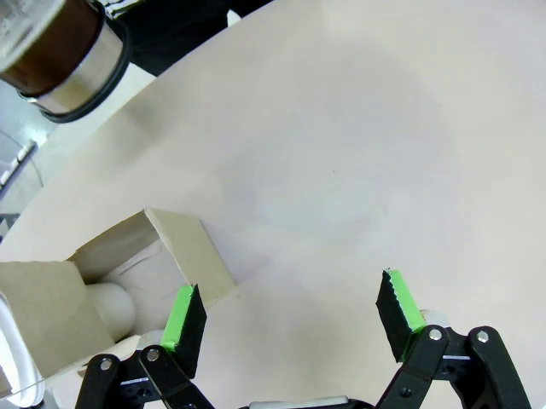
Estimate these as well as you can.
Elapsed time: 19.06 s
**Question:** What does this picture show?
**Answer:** It shows a black two-fingered gripper with green pads over a pale tabletop, with an open cardboard box on the left and part of a dark brown cylindrical container in the top left corner.

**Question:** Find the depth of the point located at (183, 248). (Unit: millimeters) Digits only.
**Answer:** 232

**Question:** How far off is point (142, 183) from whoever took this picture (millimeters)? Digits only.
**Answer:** 323

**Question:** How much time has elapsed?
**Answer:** 19.06 s

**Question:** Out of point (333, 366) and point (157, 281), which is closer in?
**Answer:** point (333, 366)

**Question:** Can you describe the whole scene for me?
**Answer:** A pale, round-edged table fills most of the view, and much of its surface is empty. An open tan box with whitish items inside sits at the lower left, while a glassy container with dark brown contents and a metallic band is partly visible at the upper left. Two black gripper fingers with bright green pads reach in from the bottom.

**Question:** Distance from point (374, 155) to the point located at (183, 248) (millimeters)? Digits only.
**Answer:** 194

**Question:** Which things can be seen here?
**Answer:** Gripper fingers, cardboard box, whitish items, brown-filled container, table

